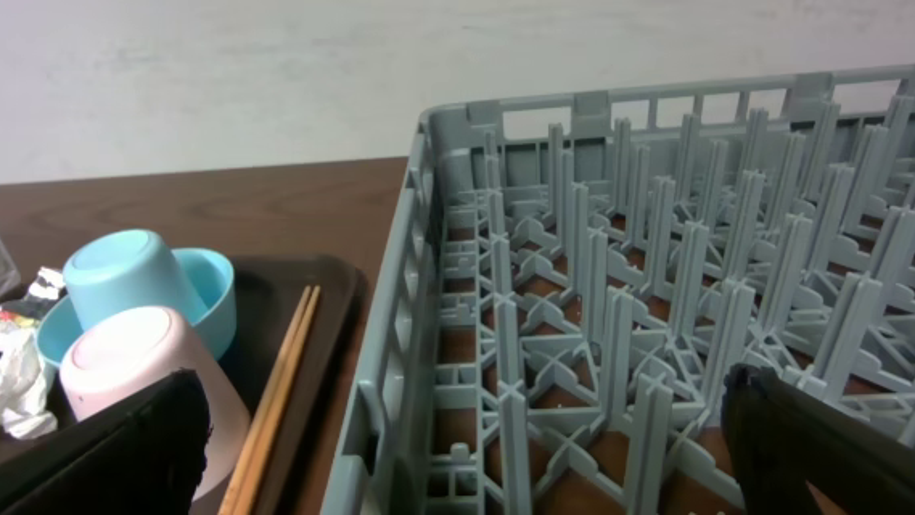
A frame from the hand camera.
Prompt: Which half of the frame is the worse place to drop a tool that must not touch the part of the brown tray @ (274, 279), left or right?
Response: left

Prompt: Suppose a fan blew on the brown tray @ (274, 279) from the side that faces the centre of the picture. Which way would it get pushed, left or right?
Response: left

